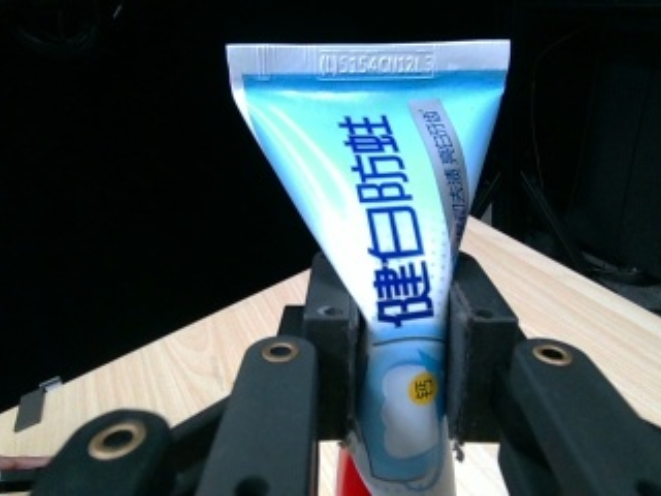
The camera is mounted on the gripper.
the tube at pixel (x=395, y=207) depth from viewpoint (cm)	8.4
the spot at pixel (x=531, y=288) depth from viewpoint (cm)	42.9
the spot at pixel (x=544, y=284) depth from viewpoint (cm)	42.9
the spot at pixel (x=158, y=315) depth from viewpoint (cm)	99.2
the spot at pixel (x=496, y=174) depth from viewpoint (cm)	127.4
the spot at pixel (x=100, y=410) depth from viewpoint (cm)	41.3
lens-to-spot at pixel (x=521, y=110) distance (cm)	121.0
